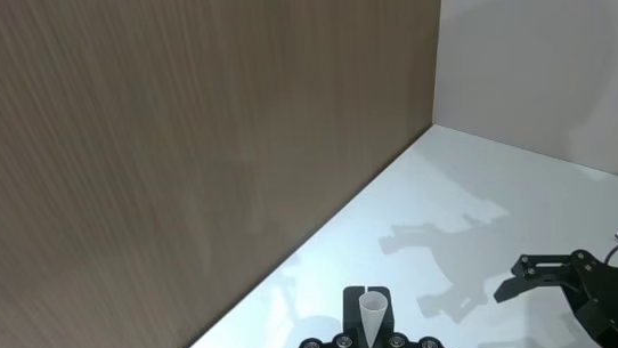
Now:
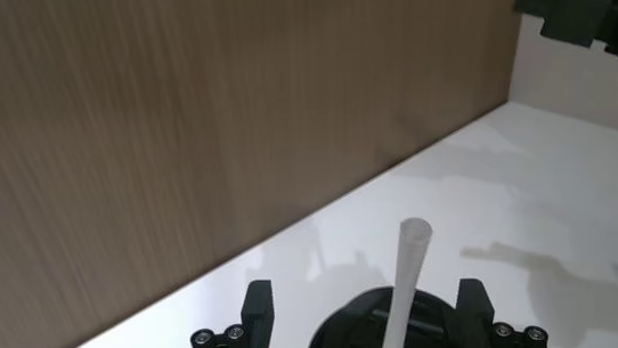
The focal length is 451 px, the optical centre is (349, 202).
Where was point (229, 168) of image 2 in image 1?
[204, 257]
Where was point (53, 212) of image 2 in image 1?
[73, 336]
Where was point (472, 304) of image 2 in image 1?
on the gripper
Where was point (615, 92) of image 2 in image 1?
[517, 124]
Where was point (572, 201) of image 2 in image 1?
[484, 240]
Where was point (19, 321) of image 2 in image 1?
out of view
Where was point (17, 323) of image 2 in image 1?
out of view
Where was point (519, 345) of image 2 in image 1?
on the gripper
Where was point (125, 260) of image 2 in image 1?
out of view
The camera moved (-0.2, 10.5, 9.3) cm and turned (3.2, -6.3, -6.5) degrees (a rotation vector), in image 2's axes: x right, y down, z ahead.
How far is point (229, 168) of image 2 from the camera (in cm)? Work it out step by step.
In image 1: (204, 257)
Lens distortion: small
Without the rotation = (204, 257) rotated by (-3.2, 6.3, 6.5) degrees = (250, 267)
Shift in y = 267 − 168 = 99 px
Pixels from centre = 267 − 202 = 65 px
Depth = (focal length × move down − pixels from centre × move ahead) ÷ shift = (451 × 10.5 − 65 × 9.3) ÷ 99 = (4735.5 − 604.5) ÷ 99 = 4131 ÷ 99 = 41.7 cm
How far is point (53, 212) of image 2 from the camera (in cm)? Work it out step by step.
In image 1: (73, 336)
Lens distortion: small
Without the rotation = (73, 336) rotated by (-3.2, 6.3, 6.5) degrees = (120, 327)
Shift in y = 327 − 212 = 115 px
Pixels from centre = 327 − 202 = 125 px
Depth = (focal length × move down − pixels from centre × move ahead) ÷ shift = (451 × 10.5 − 125 × 9.3) ÷ 115 = (4735.5 − 1162.5) ÷ 115 = 3573 ÷ 115 = 31.1 cm
